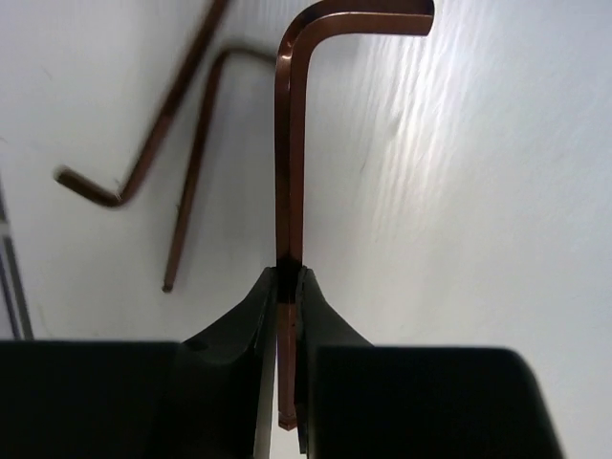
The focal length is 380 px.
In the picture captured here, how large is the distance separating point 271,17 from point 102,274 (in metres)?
0.174

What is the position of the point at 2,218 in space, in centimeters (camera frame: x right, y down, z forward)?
(-17.7, -1.0, 21.5)

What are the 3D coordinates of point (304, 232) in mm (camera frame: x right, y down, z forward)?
(-1, -1, 208)

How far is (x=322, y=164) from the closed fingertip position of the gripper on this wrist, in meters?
0.070

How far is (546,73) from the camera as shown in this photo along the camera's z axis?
0.559ft

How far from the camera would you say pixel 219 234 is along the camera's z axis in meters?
0.211

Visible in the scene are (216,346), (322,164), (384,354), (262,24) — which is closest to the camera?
(384,354)

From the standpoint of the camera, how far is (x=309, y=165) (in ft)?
0.634

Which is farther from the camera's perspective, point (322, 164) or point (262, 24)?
point (322, 164)

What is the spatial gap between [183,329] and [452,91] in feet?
0.675

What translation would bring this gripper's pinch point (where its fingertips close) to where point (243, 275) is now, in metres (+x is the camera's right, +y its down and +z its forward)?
(-0.031, 0.007, 0.072)

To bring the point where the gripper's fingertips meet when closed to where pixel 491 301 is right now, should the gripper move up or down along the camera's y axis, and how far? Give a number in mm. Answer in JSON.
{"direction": "down", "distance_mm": 23}

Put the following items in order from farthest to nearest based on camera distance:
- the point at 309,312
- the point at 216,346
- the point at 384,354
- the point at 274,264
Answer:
the point at 274,264
the point at 309,312
the point at 216,346
the point at 384,354

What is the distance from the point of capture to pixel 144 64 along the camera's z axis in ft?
0.585

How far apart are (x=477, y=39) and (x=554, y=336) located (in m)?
0.177

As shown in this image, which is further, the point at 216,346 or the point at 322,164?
the point at 322,164

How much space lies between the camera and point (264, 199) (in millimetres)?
202

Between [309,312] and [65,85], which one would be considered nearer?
[309,312]

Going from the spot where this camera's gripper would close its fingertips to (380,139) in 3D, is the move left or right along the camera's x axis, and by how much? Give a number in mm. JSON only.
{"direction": "right", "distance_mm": 43}

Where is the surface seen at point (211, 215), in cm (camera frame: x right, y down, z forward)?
(-5.2, -1.1, 20.7)

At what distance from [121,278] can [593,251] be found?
0.891 ft

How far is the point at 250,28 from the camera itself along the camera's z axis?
170mm

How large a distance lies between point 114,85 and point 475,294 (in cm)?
22.4

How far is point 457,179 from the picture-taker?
19.2 cm

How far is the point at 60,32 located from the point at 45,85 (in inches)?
1.08

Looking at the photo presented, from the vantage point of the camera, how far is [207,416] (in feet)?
0.160

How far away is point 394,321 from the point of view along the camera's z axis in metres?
0.228
